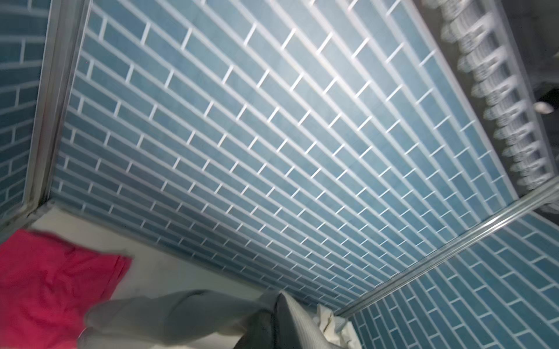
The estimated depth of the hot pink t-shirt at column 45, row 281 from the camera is 39.3 cm.
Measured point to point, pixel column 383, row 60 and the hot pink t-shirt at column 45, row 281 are 80.6 cm apart.
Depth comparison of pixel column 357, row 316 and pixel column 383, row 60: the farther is pixel column 357, row 316.
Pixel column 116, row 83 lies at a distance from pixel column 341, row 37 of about 46.3 cm.
